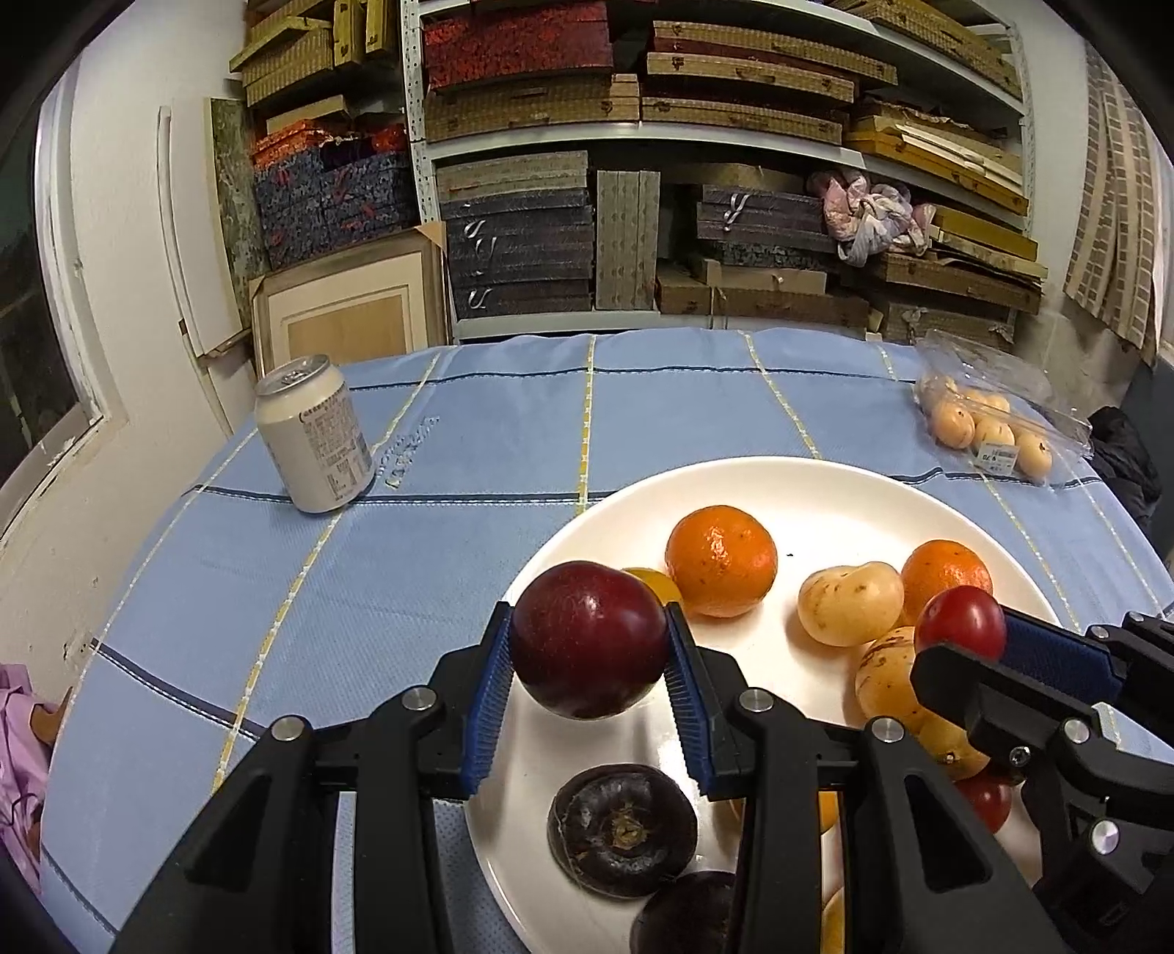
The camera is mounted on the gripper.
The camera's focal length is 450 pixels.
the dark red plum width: 4 cm.
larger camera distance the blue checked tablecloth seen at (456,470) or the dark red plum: The blue checked tablecloth.
